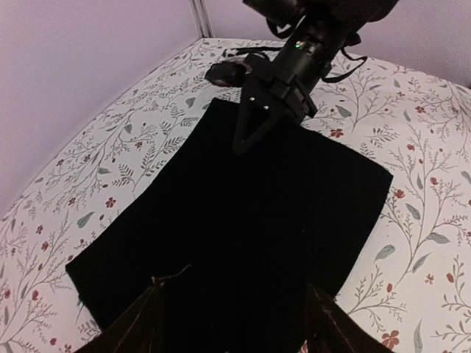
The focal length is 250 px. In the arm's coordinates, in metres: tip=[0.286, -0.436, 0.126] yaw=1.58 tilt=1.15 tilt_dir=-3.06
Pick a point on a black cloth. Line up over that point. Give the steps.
Black cloth: at (267, 220)
Spot straight below the gripper: (258, 325)
Gap right in the image ≈ 0.014 m
Gap up in the image ≈ 0.100 m
Image right, in the arm's axes = (cos(yaw), sin(yaw)) = (cos(1.58), sin(1.58)) = (-0.009, 1.000)
Image up, in the arm's axes = (-sin(yaw), cos(yaw)) = (-1.000, -0.009)
Move = gap right × image right + gap up × image up = 0.014 × (-0.009, 1.000) + 0.100 × (-1.000, -0.009) = (-0.100, 0.013) m
New position = tip + move = (0.286, -0.436) + (-0.100, 0.013) = (0.186, -0.423) m
Length of the move = √((-0.100)² + 0.013²) = 0.101 m
Lined up before moving (within 0.02 m)? 0.101 ≥ 0.02, so no
